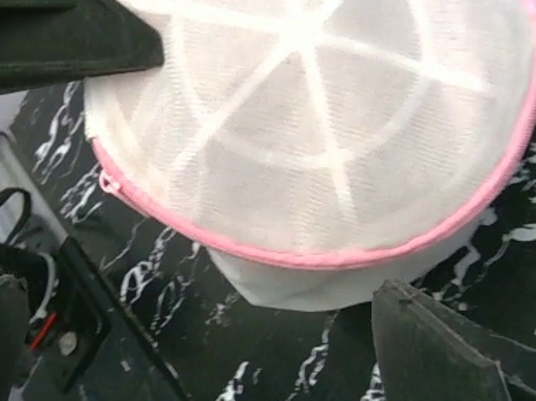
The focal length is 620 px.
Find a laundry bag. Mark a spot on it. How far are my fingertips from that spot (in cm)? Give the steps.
Where the fingertips would meet: pixel (195, 290), depth ≈ 14.9 cm
Laundry bag: pixel (316, 140), depth ≈ 21.8 cm
Ahead = object depth − fingertip depth = 21.8 − 14.9 = 6.9 cm
Right of the fingertips ≈ 3.9 cm
Down from the fingertips ≈ -4.5 cm
Distance = √(ahead² + right² + down²) = √(6.9² + 3.9² + (-4.5)²) = 9.1 cm
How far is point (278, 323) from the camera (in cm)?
35.4
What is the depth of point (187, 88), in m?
0.220
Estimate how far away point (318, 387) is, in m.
0.322
